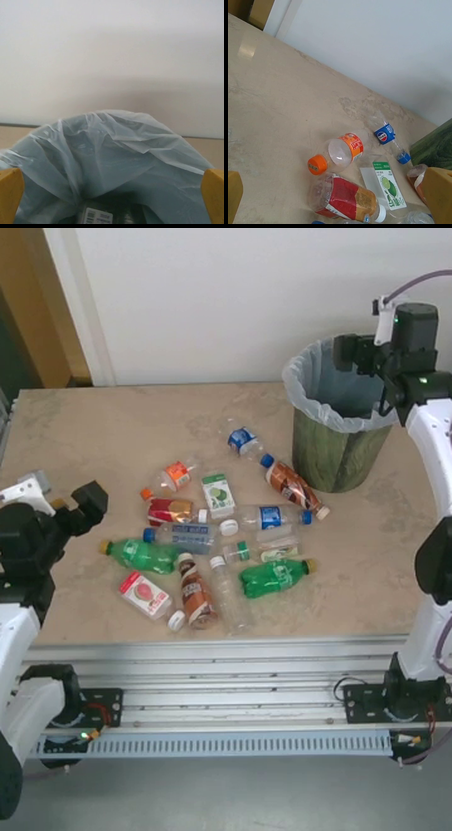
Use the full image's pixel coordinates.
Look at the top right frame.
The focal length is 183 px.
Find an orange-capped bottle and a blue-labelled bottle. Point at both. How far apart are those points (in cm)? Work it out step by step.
Orange-capped bottle: pixel (337, 152), depth ≈ 32.9 cm
Blue-labelled bottle: pixel (386, 133), depth ≈ 47.6 cm
Gap in the image plane ≈ 13.7 cm
Depth gap = 47.6 - 32.9 = 14.7 cm
Straight-line distance = √(gap in the image plane² + depth gap²) = √(13.7² + 14.7²) = 20.1 cm
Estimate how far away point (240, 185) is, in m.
0.095
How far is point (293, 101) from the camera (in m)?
0.414
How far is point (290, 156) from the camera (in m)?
0.326
